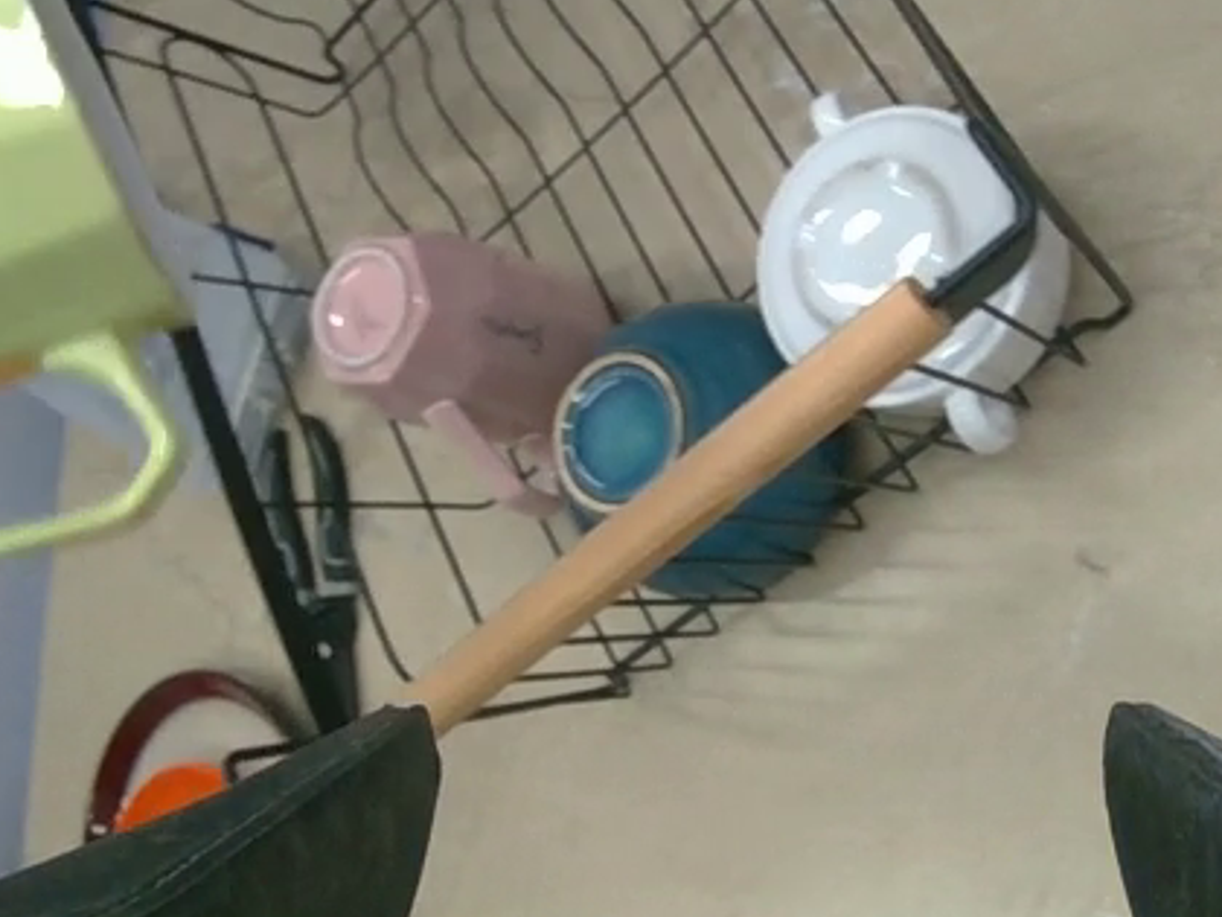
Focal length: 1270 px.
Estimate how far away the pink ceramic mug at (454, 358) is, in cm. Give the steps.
Real span ≈ 7.7 cm
Endpoints: (429, 424), (499, 248)
Span in pixels = sqrt((499 - 429)^2 + (424 - 248)^2) = 189 px
Depth = focal length * real span / span in pixels = 1270 * 7.7 / 189 = 51.7 cm
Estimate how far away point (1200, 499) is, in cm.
44.8
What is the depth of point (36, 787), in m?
0.79
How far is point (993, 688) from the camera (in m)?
0.48
